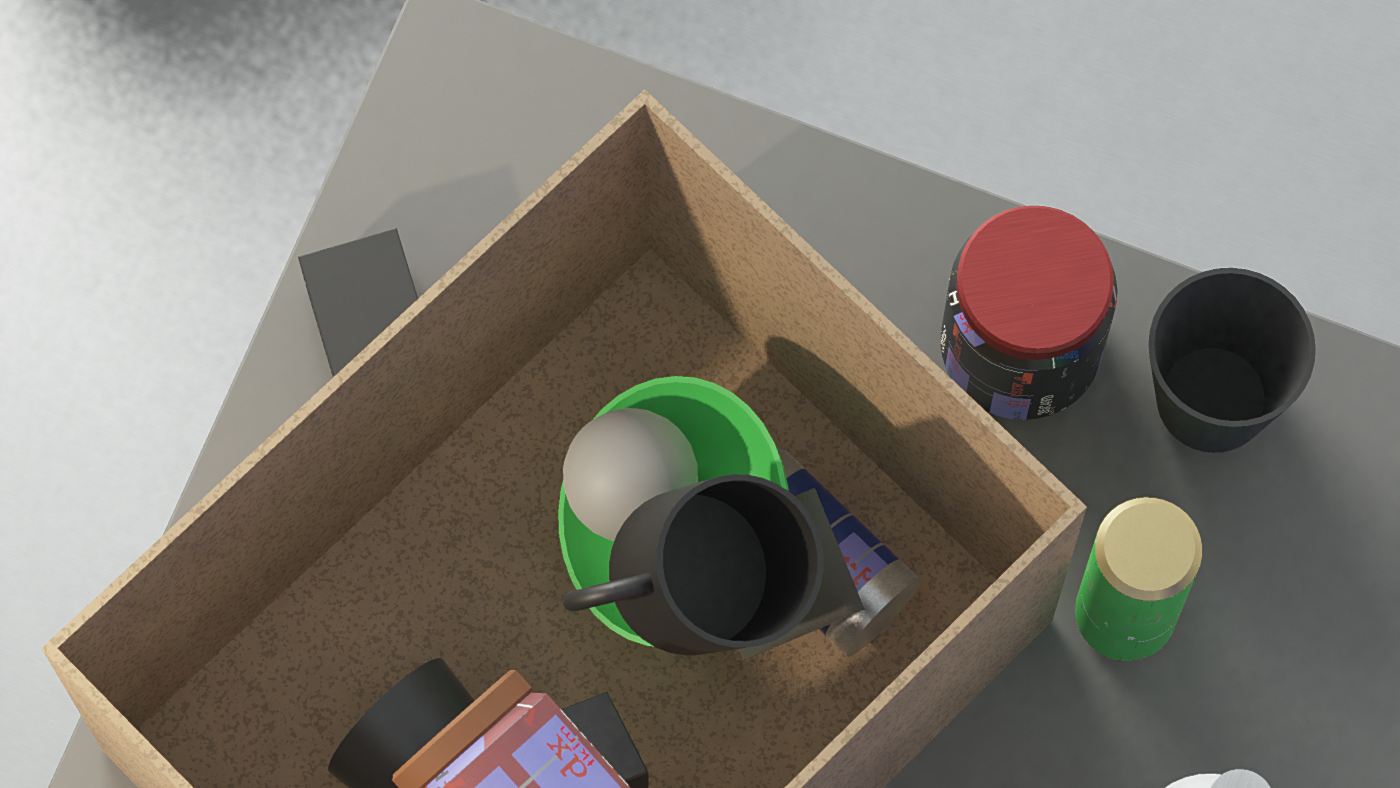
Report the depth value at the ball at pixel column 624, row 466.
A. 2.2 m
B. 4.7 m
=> A
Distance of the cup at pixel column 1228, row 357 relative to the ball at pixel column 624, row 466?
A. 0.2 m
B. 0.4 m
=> B
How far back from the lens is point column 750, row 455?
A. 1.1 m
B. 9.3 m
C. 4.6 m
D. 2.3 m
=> D
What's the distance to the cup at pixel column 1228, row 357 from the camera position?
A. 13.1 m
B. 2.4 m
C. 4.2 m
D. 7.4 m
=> B
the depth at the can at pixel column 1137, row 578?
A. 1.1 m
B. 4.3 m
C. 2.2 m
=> C
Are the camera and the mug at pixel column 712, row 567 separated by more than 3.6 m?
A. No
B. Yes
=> A
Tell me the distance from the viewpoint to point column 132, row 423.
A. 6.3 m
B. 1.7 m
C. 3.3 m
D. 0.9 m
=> C
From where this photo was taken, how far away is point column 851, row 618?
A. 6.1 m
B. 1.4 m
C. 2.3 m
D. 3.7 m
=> C
